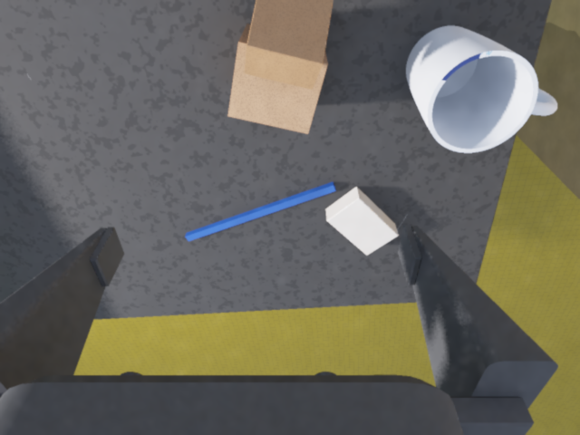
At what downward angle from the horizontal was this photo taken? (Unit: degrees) 52 degrees.
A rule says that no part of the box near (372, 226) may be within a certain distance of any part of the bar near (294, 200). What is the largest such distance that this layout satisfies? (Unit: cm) 1.6 cm.
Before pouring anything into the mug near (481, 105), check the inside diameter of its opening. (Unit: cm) 7.3 cm.
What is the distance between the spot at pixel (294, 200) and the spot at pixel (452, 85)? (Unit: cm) 20.6 cm.
